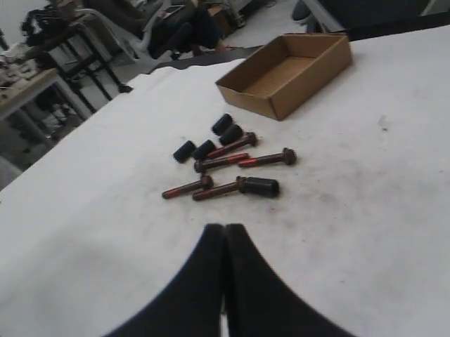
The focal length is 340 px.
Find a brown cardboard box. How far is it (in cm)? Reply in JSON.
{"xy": [291, 68], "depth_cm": 56.2}
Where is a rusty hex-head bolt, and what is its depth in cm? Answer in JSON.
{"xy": [288, 157], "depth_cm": 37.6}
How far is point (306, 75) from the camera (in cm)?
46.3
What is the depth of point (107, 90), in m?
2.653
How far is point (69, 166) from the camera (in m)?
0.631
